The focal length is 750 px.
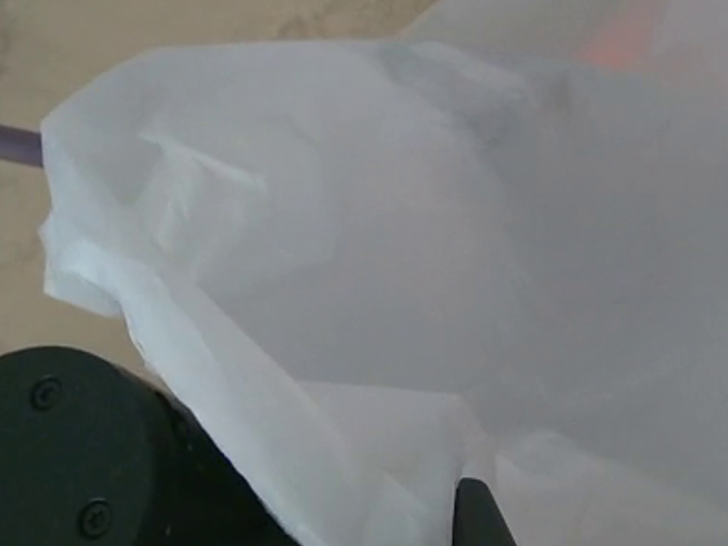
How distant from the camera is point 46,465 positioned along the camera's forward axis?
0.424 ft

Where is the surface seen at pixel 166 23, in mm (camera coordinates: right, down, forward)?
(-142, -180, 555)

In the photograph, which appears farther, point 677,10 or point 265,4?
point 265,4

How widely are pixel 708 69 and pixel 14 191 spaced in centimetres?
57.5

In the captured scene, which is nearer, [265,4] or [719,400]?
[719,400]

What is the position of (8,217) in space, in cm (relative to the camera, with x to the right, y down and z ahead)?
(-30.1, -4.7, 66.8)

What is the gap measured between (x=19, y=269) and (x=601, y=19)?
20.16 inches

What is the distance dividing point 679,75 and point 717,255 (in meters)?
0.079

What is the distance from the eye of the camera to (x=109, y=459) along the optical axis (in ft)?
0.418

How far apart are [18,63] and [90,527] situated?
66.5 centimetres

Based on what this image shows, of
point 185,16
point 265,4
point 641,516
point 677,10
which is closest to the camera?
point 641,516

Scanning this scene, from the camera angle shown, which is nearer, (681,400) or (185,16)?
(681,400)

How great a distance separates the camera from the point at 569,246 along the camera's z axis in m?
0.282

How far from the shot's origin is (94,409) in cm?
13.3

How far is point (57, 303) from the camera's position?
60.3 cm

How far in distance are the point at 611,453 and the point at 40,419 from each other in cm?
20.2

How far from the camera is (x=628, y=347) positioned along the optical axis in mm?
275

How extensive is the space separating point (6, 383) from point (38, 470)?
0.80 inches

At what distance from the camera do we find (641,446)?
0.882 feet

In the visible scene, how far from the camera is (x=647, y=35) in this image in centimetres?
31.2

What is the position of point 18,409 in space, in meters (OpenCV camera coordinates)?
(-0.060, 0.024, 0.137)

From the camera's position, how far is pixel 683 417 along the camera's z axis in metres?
0.269

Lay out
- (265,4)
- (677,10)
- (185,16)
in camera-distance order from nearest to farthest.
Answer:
(677,10) → (265,4) → (185,16)
